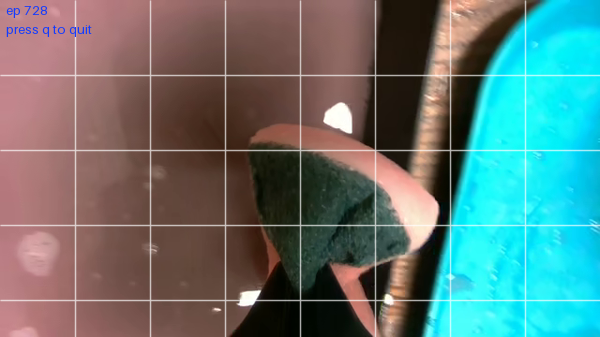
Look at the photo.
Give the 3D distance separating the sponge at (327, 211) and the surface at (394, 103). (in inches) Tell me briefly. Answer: 1.9 in
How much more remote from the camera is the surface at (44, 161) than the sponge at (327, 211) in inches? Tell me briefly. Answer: It's 1.8 in farther away.
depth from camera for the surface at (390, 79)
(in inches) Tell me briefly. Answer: It's 4.2 in away.
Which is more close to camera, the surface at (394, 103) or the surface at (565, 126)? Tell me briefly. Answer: Closer: the surface at (394, 103)
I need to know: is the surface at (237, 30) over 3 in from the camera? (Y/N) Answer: Y.
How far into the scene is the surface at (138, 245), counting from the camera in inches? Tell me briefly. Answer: Its depth is about 5.3 in.
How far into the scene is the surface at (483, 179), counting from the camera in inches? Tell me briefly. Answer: Somewhere near 5.2 in.
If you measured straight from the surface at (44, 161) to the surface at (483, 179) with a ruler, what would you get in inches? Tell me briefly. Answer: 7.4 in or so.
